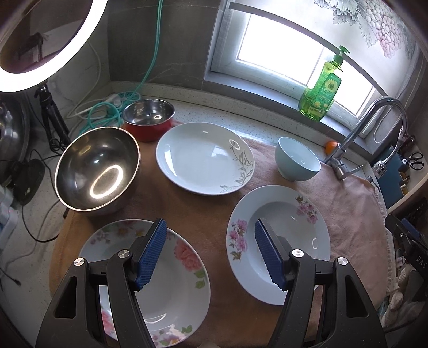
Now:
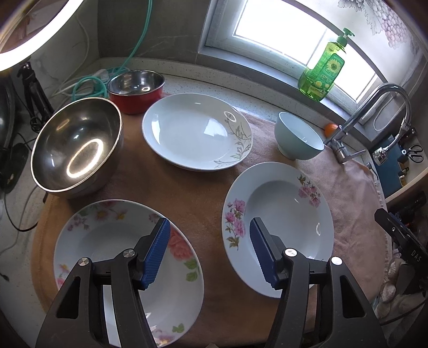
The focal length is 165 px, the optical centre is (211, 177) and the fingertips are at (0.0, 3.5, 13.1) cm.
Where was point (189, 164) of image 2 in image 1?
[198, 190]
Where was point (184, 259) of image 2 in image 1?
[194, 270]
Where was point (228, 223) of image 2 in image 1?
[232, 239]
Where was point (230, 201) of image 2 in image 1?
[233, 221]
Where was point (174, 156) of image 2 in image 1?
[185, 182]
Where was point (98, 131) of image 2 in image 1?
[116, 158]
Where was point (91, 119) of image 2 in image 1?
[110, 147]
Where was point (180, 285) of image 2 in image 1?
[189, 291]
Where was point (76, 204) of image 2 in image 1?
[97, 222]
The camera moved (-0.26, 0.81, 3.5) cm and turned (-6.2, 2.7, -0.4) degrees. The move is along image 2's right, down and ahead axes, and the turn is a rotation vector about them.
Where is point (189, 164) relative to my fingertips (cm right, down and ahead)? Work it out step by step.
Same point in image 1: (198, 190)
Lens distortion: small
Corrected for the turn = (198, 190) rotated by (6.2, -2.7, 0.4) degrees = (190, 172)
Shift in y = 172 − 164 = 8 px, too small to triangulate
Depth ≈ 21.8 cm
Right of the camera = (x − centre x) × depth / focal length = (189 − 211) × 21.8 / 165 = -2.9 cm
Down from the camera = (y − centre y) × depth / focal length = (164 − 177) × 21.8 / 165 = -1.7 cm
Offset = (right, down, depth) − fingertips = (-2.9, -1.7, 21.8) − (0.0, 3.5, 13.1) = (-2.9, -5.2, 8.7) cm
Between the fingers? no
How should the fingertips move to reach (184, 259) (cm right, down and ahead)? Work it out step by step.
Same point in image 1: (194, 270)
Lens distortion: too large to triangulate
Depth ≈ 15.8 cm
Right of the camera ≈ -2.8 cm
Down from the camera ≈ 8.7 cm
Offset = (right, down, depth) − fingertips = (-2.8, 8.7, 15.8) − (0.0, 3.5, 13.1) = (-2.8, 5.2, 2.7) cm
Between the fingers? no
